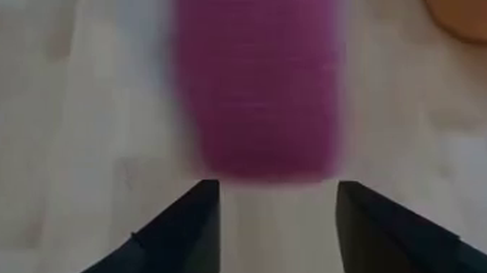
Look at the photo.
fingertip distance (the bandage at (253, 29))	1.6 in
